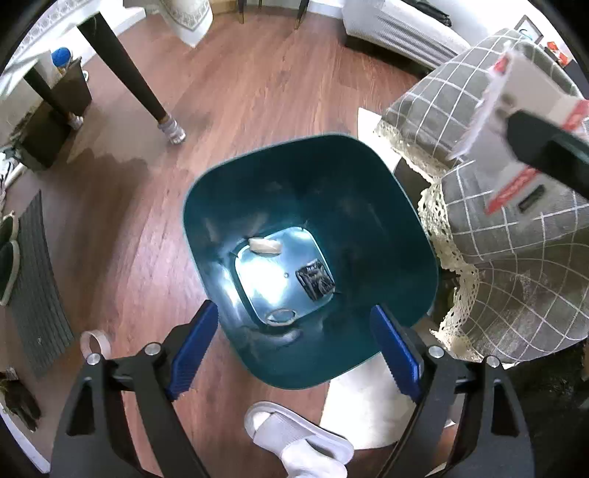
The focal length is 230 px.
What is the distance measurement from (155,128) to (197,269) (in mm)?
585

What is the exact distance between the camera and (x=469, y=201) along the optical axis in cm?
16.4

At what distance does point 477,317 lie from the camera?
0.24 m

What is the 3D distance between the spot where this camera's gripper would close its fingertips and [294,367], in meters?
0.12

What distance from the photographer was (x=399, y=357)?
74 millimetres

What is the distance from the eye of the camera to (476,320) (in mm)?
240

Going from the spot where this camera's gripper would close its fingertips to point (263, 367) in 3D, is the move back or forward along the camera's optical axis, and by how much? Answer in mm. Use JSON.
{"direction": "forward", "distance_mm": 57}

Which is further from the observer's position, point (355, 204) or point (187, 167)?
point (187, 167)

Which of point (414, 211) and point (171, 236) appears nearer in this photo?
point (414, 211)

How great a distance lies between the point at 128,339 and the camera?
14.76 inches

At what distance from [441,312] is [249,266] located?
38.9 centimetres

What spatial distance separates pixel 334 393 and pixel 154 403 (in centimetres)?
48.6

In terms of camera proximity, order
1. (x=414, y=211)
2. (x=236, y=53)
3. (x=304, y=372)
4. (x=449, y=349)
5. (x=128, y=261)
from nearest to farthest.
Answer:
(x=304, y=372)
(x=414, y=211)
(x=449, y=349)
(x=128, y=261)
(x=236, y=53)

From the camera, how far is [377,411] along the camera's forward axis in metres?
0.41

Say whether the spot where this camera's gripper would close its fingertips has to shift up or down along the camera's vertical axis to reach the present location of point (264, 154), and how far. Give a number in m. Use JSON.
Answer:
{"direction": "up", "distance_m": 0.124}

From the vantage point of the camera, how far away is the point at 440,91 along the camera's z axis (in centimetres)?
18.6

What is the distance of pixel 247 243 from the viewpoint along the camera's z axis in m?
0.46

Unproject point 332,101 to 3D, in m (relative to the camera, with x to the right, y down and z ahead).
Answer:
(0.127, -0.459, 0.620)

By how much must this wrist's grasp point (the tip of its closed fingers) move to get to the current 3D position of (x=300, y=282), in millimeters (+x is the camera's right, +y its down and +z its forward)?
(15, 46, 329)

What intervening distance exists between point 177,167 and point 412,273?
0.54m

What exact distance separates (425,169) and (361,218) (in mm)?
121

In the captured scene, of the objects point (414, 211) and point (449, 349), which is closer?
point (414, 211)

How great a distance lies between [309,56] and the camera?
68.3cm

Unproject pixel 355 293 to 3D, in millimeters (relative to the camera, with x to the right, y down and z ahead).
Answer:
(115, 93, 400)

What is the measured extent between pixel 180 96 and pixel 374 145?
63.0 cm

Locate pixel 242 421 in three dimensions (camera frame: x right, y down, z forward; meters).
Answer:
(-0.110, 0.391, 0.371)

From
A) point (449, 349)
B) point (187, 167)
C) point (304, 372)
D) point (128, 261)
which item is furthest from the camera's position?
point (187, 167)
